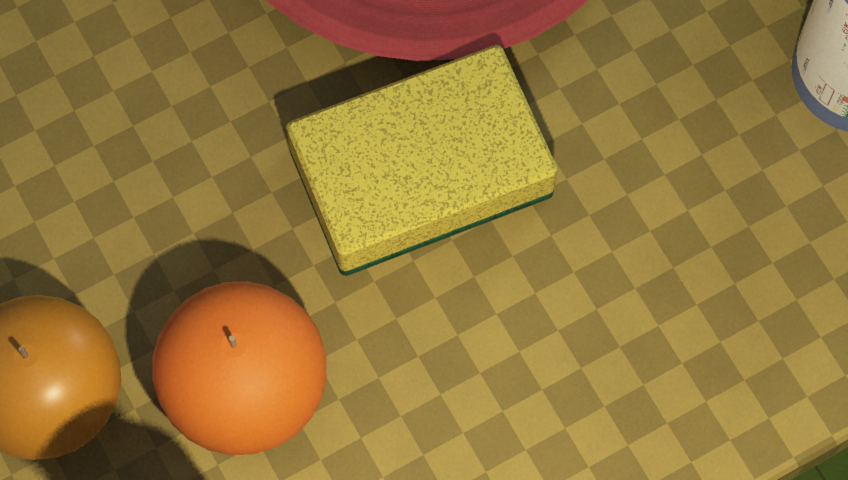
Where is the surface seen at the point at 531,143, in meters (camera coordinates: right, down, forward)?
(0.048, -0.043, 0.994)

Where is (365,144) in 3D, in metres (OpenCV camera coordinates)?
(-0.026, -0.043, 0.994)

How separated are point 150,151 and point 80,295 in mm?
76

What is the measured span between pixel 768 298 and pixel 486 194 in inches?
5.43

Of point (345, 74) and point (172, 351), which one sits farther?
point (345, 74)

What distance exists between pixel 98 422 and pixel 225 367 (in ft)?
0.22

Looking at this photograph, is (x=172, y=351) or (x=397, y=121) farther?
(x=397, y=121)

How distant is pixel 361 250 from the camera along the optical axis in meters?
0.98

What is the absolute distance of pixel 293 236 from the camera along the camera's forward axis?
1.01m

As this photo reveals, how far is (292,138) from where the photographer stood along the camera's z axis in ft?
3.27

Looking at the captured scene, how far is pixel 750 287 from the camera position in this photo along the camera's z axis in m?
1.01

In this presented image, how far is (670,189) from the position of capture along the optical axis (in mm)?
1022

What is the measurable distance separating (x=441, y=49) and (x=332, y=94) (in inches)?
2.23

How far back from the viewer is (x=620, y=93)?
103.8cm

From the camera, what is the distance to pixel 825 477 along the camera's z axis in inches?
74.43

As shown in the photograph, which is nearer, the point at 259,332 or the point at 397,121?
the point at 259,332

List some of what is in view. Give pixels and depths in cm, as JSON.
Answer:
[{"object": "sponge", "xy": [421, 159], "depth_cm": 99.2}]

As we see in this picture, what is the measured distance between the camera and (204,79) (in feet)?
3.41
